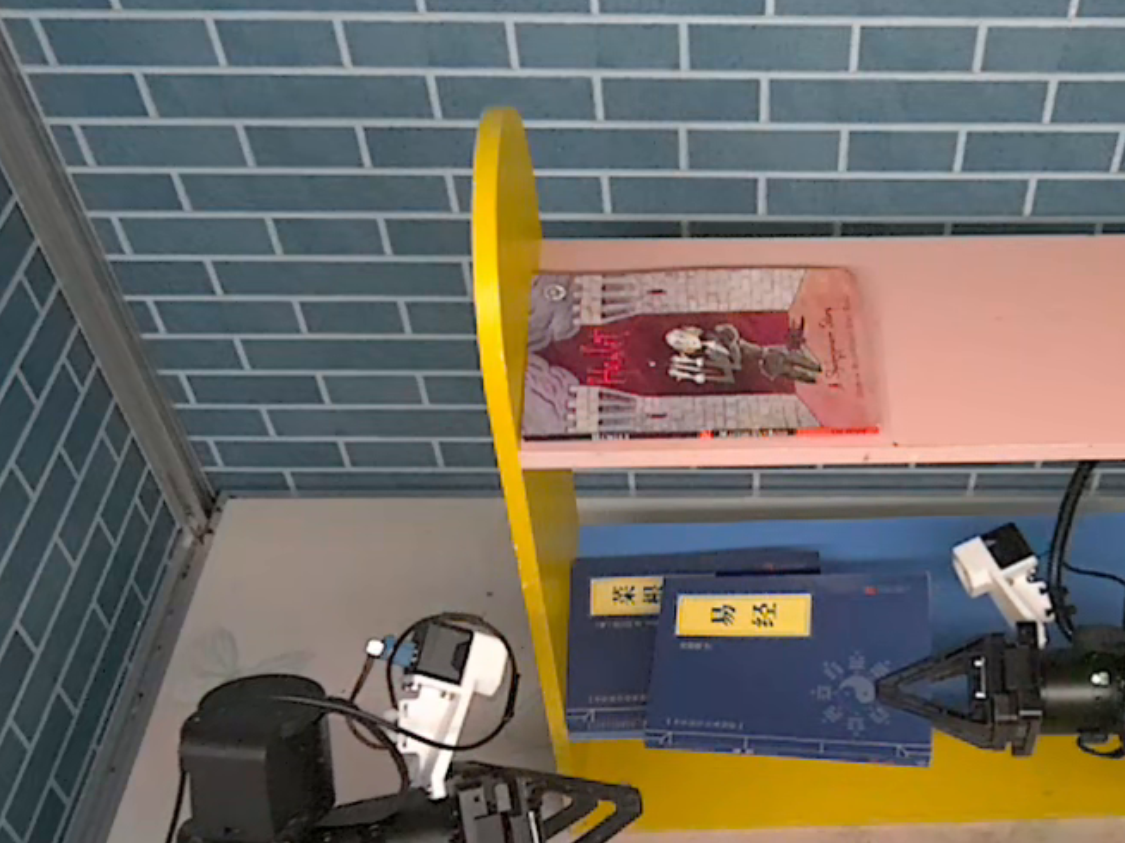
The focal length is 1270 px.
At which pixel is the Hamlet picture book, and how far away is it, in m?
(652, 353), 0.738 m
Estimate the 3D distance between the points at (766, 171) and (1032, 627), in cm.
45.7
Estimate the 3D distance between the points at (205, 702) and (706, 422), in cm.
29.5
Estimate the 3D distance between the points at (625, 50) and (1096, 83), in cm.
35.7
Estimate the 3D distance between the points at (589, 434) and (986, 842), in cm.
49.9
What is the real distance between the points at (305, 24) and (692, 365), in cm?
45.7
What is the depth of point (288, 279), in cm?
109.7
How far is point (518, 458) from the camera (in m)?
0.694
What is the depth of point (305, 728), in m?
0.589
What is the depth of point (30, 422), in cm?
101.8
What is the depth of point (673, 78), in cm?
96.2
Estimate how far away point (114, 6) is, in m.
0.924
